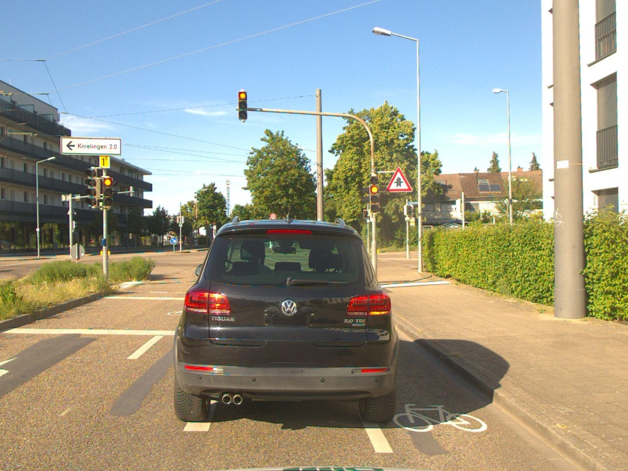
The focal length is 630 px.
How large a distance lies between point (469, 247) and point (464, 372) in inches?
435

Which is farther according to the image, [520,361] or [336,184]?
[336,184]

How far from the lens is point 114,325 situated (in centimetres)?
1077

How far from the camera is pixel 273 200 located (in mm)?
69761

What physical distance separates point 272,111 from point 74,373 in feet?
44.7

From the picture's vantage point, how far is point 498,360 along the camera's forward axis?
7478mm

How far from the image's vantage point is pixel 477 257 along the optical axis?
665 inches

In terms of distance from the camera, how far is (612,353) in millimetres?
7631

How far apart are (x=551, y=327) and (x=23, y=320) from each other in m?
8.65

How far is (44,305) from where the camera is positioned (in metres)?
11.5

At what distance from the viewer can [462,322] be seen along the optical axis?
10.7 m

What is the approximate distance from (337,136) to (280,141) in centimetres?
1789

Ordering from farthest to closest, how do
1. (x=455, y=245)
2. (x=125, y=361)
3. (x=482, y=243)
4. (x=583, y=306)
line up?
(x=455, y=245) > (x=482, y=243) > (x=583, y=306) > (x=125, y=361)

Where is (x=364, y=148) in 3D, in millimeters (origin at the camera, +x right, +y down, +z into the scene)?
(3955, -6449, 49498)

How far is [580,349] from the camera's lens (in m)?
7.95

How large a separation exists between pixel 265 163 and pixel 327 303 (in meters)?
63.1

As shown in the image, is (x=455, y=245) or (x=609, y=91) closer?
(x=609, y=91)

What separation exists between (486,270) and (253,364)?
41.8 feet

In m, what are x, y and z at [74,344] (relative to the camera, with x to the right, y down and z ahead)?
(-3.41, 1.47, 8.94)

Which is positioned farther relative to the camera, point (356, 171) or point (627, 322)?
point (356, 171)

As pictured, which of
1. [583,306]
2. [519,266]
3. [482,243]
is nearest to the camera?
[583,306]

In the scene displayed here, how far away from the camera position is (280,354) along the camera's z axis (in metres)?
4.74

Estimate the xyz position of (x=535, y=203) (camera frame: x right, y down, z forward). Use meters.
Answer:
(21.58, -2.99, 62.23)
